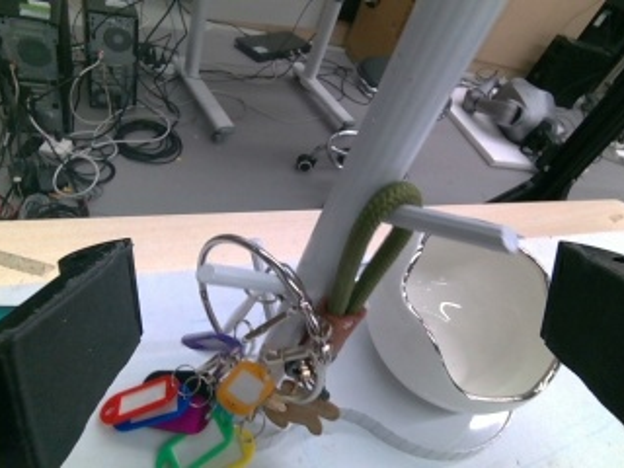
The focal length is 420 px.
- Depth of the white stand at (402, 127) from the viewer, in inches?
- 4.9in
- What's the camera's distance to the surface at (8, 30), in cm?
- 106.7cm
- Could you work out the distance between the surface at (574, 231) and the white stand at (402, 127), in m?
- 0.585m
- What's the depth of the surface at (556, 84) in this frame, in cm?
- 285.4cm
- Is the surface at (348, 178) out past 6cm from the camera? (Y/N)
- Y
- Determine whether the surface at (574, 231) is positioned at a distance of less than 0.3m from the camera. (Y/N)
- N
